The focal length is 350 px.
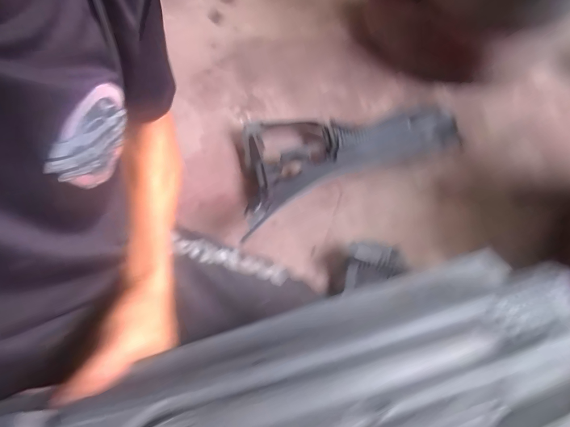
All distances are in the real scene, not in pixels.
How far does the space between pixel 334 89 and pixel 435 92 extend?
0.32 metres

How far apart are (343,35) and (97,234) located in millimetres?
1213

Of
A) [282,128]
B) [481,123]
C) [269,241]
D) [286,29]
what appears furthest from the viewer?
[286,29]

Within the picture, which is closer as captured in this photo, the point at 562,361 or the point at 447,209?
the point at 562,361

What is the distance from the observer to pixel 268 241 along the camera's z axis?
79.6cm

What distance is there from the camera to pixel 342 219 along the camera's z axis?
0.86m

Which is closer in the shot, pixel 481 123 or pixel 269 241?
pixel 269 241

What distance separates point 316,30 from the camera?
1.25 m

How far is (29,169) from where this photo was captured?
0.666 feet

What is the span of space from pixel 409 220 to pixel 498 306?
55.6cm

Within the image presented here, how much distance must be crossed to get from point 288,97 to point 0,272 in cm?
90.4

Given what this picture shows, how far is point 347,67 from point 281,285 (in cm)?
91.7

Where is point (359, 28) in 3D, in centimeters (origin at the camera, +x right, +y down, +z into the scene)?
(26.8, -66.8, 125.1)

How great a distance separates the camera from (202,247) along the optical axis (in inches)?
18.50

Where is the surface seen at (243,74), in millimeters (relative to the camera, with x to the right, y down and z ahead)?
(-130, -435, 1081)

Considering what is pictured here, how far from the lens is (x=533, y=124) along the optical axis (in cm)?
98.6

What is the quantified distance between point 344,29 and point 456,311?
122.2cm

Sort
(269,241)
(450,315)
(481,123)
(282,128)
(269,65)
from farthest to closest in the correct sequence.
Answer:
(269,65) → (481,123) → (282,128) → (269,241) → (450,315)

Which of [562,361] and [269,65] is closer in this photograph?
[562,361]

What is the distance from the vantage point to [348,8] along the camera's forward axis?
129.9 cm

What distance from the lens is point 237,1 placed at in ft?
4.02

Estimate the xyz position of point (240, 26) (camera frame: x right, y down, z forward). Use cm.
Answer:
(-15.3, -63.8, 118.4)

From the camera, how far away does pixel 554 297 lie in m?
0.33
